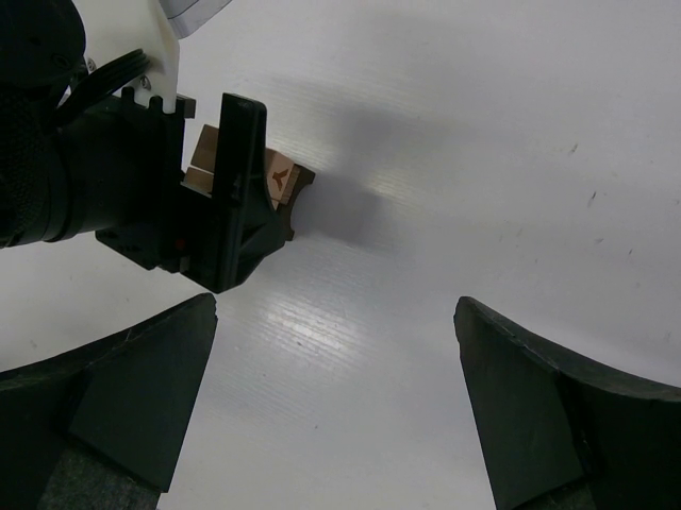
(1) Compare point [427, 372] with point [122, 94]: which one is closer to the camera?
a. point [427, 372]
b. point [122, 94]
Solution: b. point [122, 94]
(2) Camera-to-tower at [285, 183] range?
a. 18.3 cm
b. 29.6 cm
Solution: b. 29.6 cm
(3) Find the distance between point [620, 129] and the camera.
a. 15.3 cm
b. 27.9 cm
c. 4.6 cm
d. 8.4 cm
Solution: b. 27.9 cm
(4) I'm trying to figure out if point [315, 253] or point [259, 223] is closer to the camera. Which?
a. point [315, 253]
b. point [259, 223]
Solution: b. point [259, 223]
